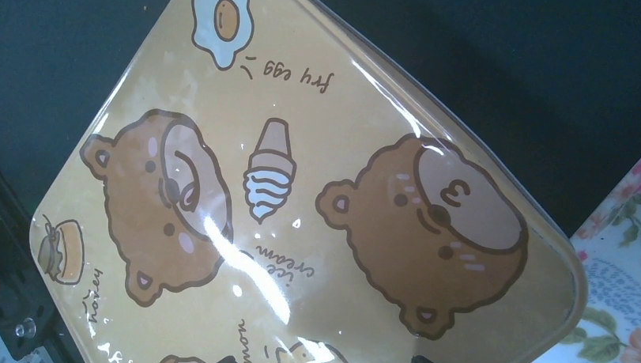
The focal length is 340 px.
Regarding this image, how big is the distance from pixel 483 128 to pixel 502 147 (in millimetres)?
12

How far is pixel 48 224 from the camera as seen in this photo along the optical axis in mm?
170

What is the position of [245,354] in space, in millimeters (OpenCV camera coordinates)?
(-29, 68, 133)

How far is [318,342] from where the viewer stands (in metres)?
0.125

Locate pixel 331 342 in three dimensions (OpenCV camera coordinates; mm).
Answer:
(4, 58, 123)

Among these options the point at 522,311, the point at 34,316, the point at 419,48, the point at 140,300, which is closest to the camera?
the point at 522,311

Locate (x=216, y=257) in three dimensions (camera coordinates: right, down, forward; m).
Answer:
(-0.043, 0.031, 0.139)

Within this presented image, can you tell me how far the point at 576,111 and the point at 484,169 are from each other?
0.254ft

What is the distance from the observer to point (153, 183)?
0.490ft

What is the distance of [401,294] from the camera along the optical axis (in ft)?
0.374

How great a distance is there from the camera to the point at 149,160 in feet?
0.492

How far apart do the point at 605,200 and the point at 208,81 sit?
16.2 cm

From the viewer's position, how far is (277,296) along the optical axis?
0.428 feet

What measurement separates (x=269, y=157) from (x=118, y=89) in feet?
0.269

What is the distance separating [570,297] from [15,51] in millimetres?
420

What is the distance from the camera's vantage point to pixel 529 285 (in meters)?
0.101

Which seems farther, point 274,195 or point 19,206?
point 19,206

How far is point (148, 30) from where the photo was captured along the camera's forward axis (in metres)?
0.239

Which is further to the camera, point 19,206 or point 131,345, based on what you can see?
point 19,206

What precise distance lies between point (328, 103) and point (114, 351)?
0.146m

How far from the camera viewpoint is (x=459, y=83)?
0.539 feet

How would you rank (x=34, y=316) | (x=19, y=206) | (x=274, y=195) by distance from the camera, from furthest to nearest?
(x=19, y=206)
(x=34, y=316)
(x=274, y=195)
